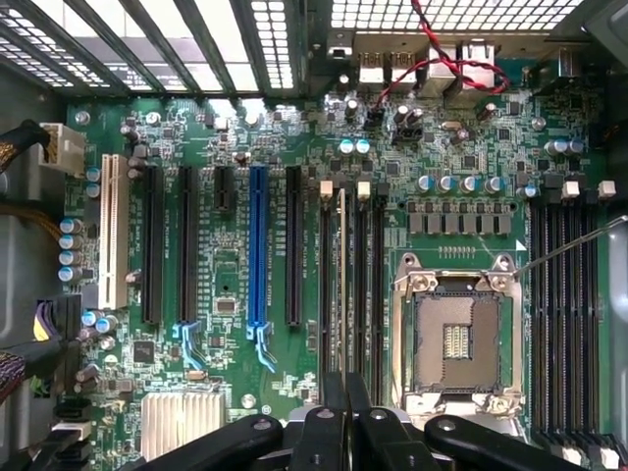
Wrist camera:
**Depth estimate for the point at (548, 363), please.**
226 mm.

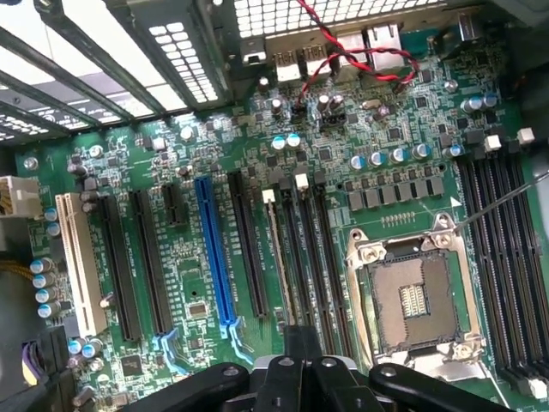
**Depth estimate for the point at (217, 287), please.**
203 mm.

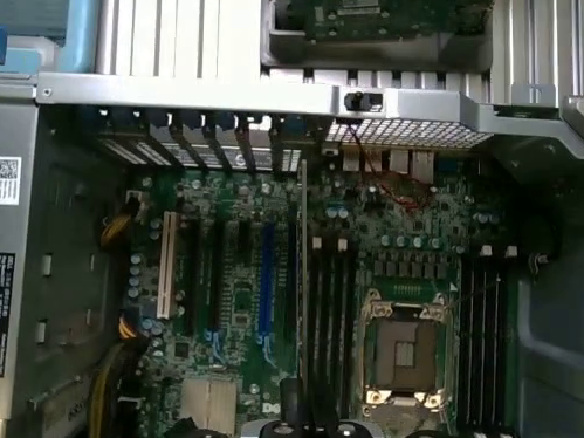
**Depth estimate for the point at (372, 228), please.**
390 mm.

